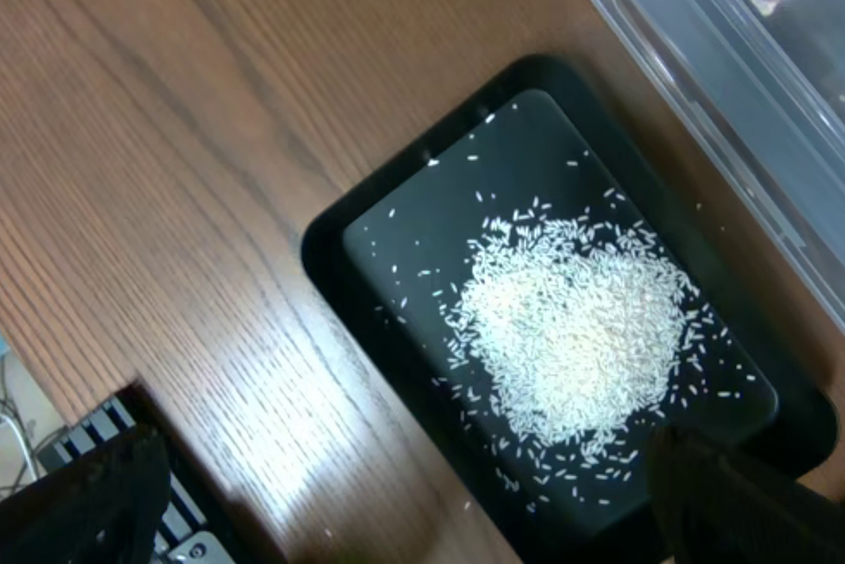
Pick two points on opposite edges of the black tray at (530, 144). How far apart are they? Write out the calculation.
Actual span ≈ 20.3 cm
Edge pixels: (433, 439), (700, 237)
Span in pixels = √((700 − 433)² + (439 − 237)²) = 335 px
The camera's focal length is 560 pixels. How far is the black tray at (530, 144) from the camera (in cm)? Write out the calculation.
Depth = focal length × actual span ÷ span in pixels = 560 × 20.3 ÷ 335 = 33.9 cm
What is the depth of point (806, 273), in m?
0.328
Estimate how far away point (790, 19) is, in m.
0.318
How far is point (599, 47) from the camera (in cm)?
33.7
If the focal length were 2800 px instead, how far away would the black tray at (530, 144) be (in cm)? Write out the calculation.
Depth = focal length × actual span ÷ span in pixels = 2800 × 20.3 ÷ 335 = 169.7 cm
